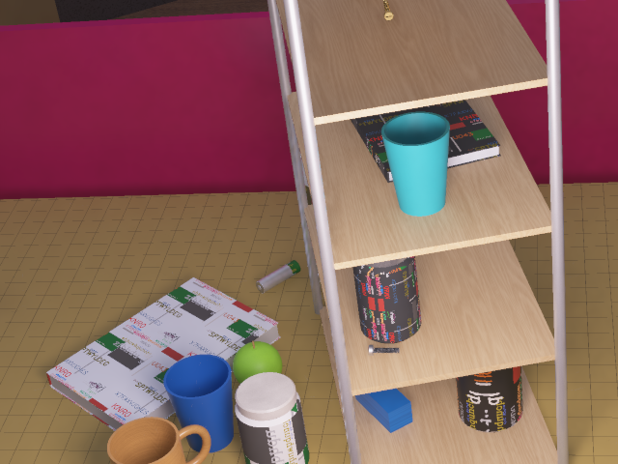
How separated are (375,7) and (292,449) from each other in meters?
0.490

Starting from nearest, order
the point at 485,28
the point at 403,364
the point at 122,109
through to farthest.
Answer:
the point at 485,28, the point at 403,364, the point at 122,109

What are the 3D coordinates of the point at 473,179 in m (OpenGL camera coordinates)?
(0.169, 0.054, -1.357)

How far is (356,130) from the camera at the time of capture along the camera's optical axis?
4.821ft

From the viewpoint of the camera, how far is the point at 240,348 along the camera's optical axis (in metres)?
1.618

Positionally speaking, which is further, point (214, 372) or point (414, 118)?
point (214, 372)

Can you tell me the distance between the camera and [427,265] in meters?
1.516

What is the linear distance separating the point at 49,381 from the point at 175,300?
0.199 meters

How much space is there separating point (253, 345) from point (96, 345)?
0.229 m

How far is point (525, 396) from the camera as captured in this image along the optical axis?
5.077 ft

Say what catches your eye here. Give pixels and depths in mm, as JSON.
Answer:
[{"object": "jar", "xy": [270, 420], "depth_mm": 1439}]

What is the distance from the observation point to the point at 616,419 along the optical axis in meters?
1.508

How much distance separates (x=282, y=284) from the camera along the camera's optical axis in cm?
180.5

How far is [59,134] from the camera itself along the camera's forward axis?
210.8 cm

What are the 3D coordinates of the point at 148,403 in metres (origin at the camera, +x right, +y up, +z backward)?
(-0.193, -0.206, -1.595)

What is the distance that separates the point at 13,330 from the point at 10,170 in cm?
44.2

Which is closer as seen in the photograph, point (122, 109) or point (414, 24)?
point (414, 24)

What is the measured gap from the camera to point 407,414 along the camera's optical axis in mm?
1526
